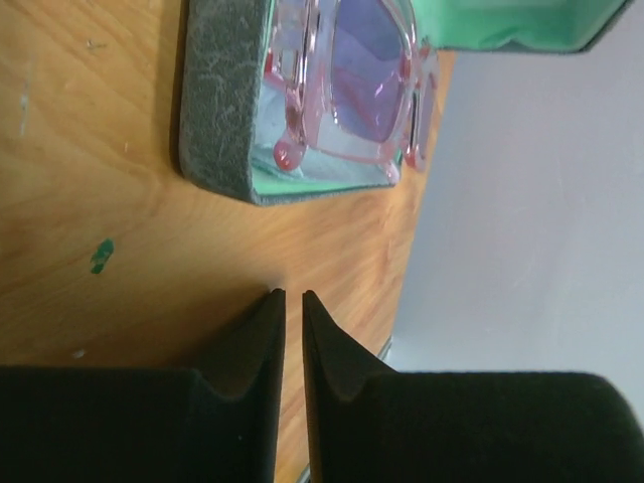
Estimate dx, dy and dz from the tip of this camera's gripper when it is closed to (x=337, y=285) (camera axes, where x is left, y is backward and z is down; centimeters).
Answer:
(-1.9, -7.6, 0.2)

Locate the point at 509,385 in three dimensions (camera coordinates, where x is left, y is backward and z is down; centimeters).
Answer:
(-1.4, -3.4, 1.1)

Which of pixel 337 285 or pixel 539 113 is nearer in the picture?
pixel 337 285

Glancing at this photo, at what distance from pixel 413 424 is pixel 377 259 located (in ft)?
0.96

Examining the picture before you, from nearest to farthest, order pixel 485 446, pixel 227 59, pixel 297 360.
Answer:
pixel 485 446, pixel 227 59, pixel 297 360

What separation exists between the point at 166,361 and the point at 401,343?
20.50 inches

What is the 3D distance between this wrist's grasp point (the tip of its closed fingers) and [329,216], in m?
0.05

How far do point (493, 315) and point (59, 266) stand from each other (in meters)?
0.55

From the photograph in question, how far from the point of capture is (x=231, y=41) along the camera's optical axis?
0.228 ft

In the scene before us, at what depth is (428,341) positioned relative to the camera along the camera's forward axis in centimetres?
57.2

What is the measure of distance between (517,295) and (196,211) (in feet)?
1.69

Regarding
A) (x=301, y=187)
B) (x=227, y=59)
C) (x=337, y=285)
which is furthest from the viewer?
(x=337, y=285)

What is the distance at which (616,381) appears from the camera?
50.4cm

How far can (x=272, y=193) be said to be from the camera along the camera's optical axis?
8.5 centimetres

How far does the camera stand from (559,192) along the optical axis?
505 millimetres

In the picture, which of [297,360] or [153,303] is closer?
[153,303]

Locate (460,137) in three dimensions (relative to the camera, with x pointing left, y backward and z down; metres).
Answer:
(-0.165, -0.532, -0.125)

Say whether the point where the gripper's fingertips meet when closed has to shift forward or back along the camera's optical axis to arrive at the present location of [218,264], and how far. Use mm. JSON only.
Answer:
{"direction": "back", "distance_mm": 43}

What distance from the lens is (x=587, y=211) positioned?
49.8 cm

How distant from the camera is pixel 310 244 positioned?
0.17 metres

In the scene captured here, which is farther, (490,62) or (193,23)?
(490,62)

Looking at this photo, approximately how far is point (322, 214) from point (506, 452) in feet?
0.47

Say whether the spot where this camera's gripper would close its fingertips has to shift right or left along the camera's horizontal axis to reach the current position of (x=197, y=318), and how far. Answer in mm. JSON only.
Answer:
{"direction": "left", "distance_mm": 19}

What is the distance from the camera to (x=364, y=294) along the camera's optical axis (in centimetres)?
31.2

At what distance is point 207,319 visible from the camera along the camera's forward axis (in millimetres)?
108

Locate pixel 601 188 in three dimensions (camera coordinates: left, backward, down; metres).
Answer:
(-0.304, -0.492, -0.057)

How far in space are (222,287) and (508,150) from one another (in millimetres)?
487
